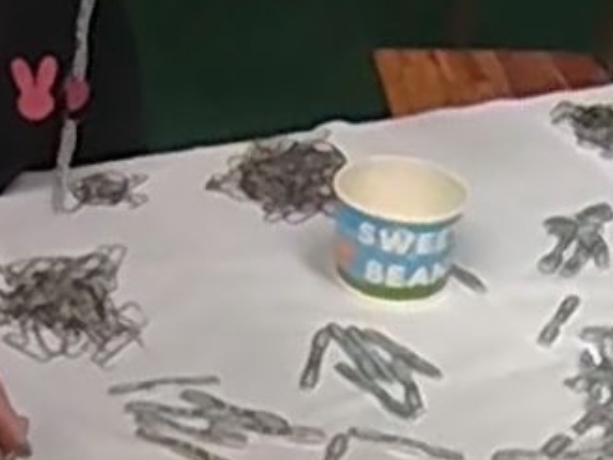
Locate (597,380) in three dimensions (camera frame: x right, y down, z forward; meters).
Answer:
(0.185, 0.096, 0.911)

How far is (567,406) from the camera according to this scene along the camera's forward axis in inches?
34.88

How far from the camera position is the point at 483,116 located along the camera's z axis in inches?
51.23

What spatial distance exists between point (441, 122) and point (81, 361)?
51.8cm

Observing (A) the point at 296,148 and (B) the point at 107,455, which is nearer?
(B) the point at 107,455

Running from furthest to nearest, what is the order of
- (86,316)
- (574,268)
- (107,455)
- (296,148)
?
(296,148) > (574,268) > (86,316) > (107,455)

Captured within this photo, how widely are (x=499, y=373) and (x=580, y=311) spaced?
0.349 feet

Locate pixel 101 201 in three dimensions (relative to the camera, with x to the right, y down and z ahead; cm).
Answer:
(-16.2, -2.3, 108.9)

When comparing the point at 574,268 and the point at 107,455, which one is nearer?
the point at 107,455

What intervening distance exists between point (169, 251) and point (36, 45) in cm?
18.5

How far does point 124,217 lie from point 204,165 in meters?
0.099

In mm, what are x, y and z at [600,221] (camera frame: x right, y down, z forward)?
(231, -7, 1112)

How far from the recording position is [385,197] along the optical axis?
39.60 inches

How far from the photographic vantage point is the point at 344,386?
2.916 ft

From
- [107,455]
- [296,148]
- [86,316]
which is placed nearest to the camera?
[107,455]

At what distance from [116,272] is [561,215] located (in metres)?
0.360

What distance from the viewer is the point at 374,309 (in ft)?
3.198

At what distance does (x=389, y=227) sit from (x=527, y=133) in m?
0.352

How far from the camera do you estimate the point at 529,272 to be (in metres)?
1.036

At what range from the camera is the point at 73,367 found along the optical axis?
89.1cm

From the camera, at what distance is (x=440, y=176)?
103.1 centimetres

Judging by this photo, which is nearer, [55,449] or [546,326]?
[55,449]

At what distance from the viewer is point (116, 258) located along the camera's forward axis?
1018mm
